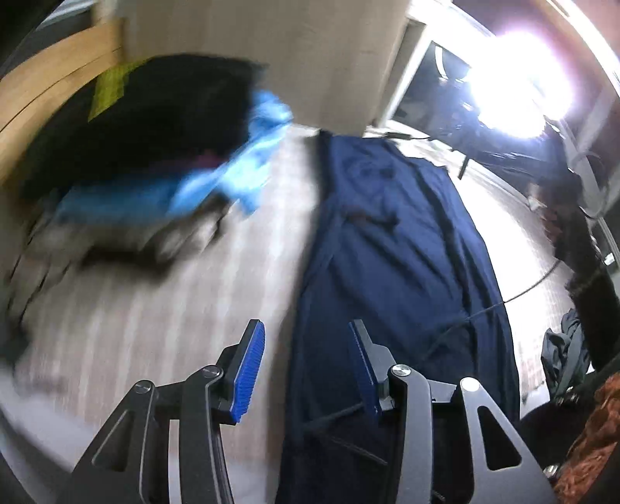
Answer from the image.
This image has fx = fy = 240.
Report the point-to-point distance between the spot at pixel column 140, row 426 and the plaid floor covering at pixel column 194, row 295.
17.7 cm
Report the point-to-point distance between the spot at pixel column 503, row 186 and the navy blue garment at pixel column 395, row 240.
79.0 cm
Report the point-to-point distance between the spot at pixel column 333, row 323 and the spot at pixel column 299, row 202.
16.0 cm
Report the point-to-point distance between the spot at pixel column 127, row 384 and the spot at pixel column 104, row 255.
14.1 cm
